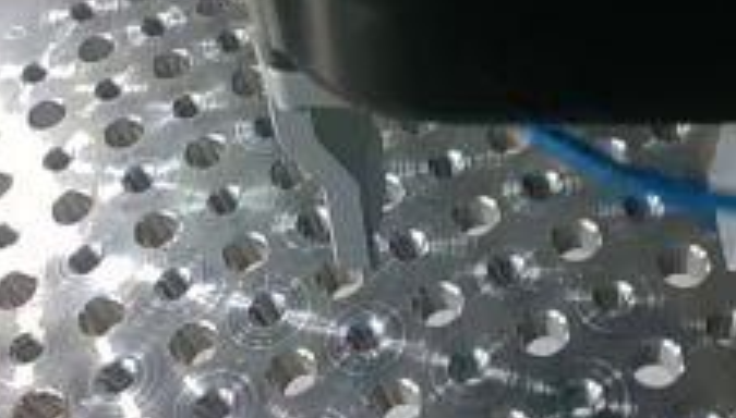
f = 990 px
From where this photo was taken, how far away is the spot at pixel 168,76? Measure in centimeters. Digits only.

23.0

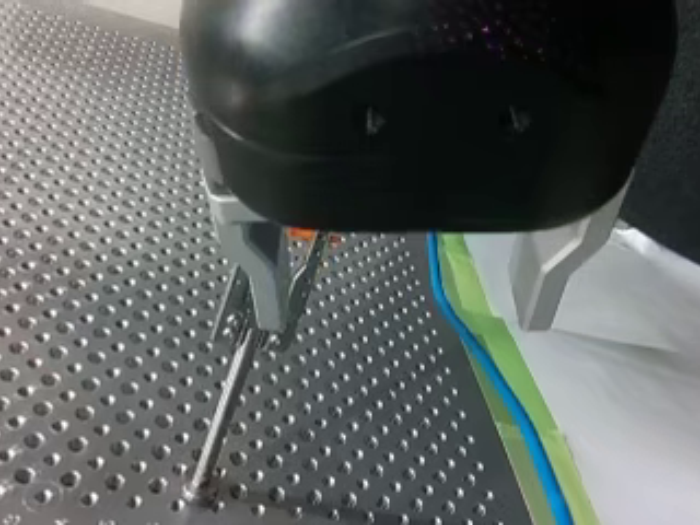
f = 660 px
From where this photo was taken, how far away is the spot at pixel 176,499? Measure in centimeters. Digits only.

32.1

